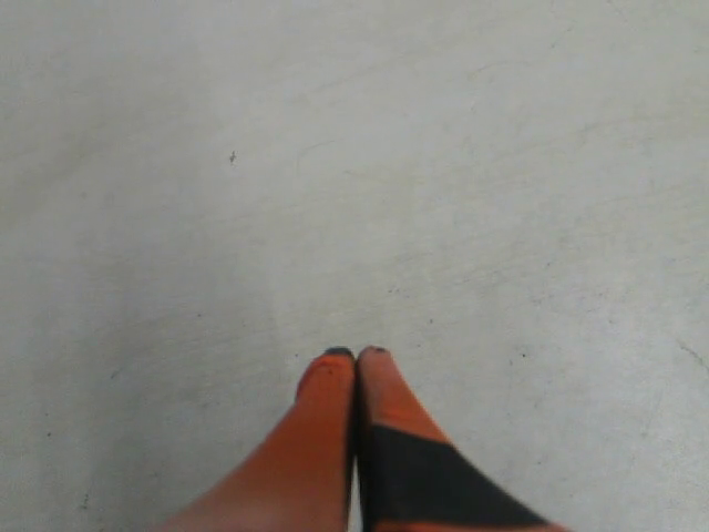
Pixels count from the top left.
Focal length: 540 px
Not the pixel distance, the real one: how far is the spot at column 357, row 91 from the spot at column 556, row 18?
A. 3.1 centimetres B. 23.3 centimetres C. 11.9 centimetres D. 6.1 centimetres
C
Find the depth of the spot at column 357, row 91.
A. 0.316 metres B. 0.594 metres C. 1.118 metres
A
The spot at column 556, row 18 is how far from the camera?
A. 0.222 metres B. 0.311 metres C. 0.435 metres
B
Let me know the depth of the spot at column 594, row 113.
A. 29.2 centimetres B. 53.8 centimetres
A
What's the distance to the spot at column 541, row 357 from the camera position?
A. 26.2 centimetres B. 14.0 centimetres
A
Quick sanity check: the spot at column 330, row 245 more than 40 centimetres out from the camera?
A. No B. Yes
A
